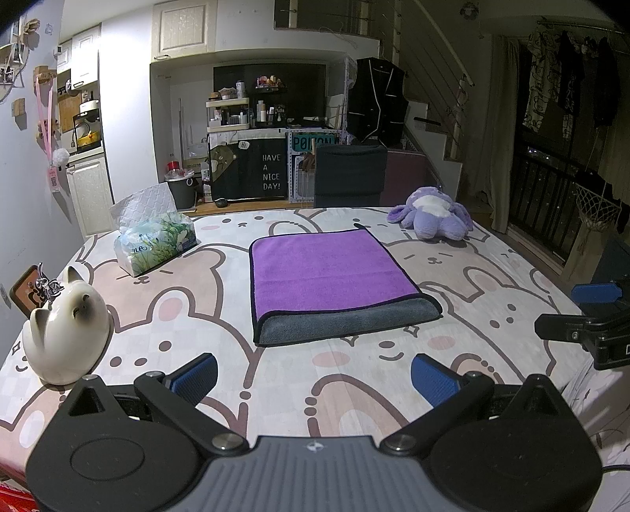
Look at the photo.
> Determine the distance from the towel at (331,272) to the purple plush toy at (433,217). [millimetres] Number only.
323
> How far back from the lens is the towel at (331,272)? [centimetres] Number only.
55.0
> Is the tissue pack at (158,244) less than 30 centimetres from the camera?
No
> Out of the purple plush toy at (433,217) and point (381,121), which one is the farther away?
point (381,121)
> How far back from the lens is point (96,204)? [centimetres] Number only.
188.5
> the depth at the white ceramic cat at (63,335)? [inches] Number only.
11.1
